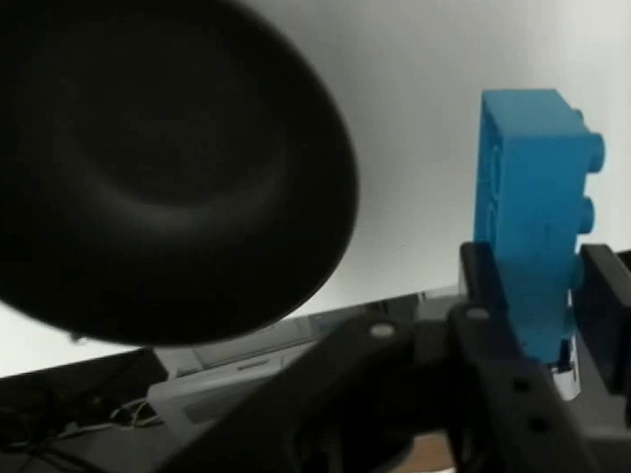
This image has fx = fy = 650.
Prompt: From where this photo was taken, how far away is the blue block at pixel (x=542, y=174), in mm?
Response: about 145 mm

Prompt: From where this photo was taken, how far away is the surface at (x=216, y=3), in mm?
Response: about 265 mm

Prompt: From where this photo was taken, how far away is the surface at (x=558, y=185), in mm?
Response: about 145 mm

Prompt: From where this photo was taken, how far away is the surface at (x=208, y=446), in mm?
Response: about 92 mm

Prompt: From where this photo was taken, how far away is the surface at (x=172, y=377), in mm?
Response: about 1276 mm

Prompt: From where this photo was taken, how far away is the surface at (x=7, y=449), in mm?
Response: about 1710 mm

